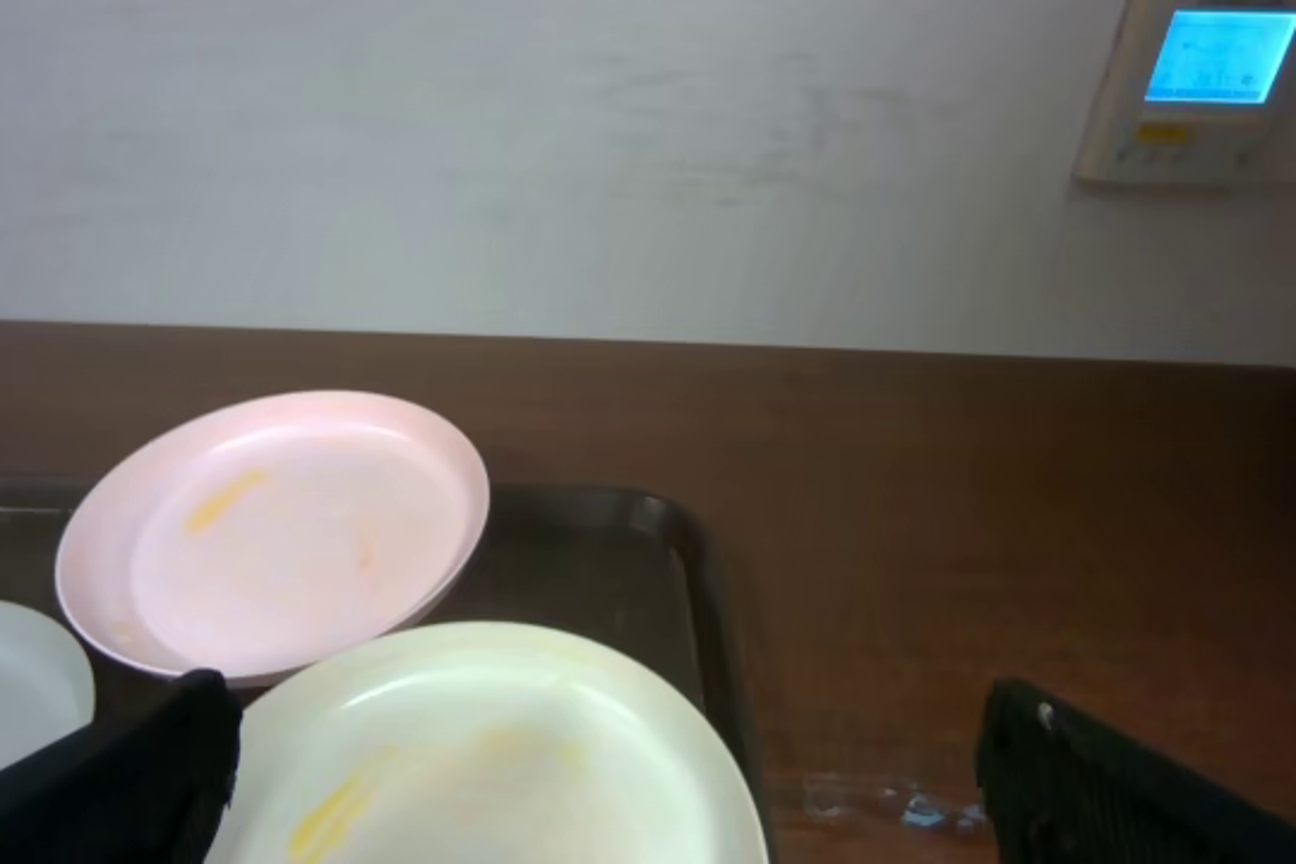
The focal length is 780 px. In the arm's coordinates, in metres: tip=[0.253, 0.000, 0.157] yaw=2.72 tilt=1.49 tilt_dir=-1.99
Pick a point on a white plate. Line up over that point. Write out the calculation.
White plate: pixel (474, 742)
Where the gripper would land: below the picture
Gap right in the picture ≈ -0.044 m
Gap up in the picture ≈ 0.127 m
Picture right, in the arm's axes = (cos(yaw), sin(yaw)) = (cos(2.72), sin(2.72)) = (-0.912, 0.409)
Picture up, in the arm's axes = (-sin(yaw), cos(yaw)) = (-0.409, -0.912)
Move = gap right × picture right + gap up × picture up = -0.044 × (-0.912, 0.409) + 0.127 × (-0.409, -0.912) = (-0.012, -0.134) m
Target = tip + move = (0.253, 0.000) + (-0.012, -0.134) = (0.241, -0.134) m
Length of the move = √((-0.012)² + (-0.134)²) = 0.135 m
Lined up before the move (within 0.02 m)? 0.135 ≥ 0.02, so no
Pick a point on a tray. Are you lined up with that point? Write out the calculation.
Tray: pixel (591, 565)
Where the gripper would land: below the picture
Gap right in the picture ≈ -0.003 m
Gap up in the picture ≈ 0.238 m
Picture right, in the arm's axes = (cos(yaw), sin(yaw)) = (cos(2.72), sin(2.72)) = (-0.912, 0.409)
Picture up, in the arm's axes = (-sin(yaw), cos(yaw)) = (-0.409, -0.912)
Move = gap right × picture right + gap up × picture up = -0.003 × (-0.912, 0.409) + 0.238 × (-0.409, -0.912) = (-0.095, -0.218) m
Target = tip + move = (0.253, 0.000) + (-0.095, -0.218) = (0.158, -0.218) m
Length of the move = √((-0.095)² + (-0.218)²) = 0.238 m
Lined up (within 0.02 m)? 0.238 ≥ 0.02, so no
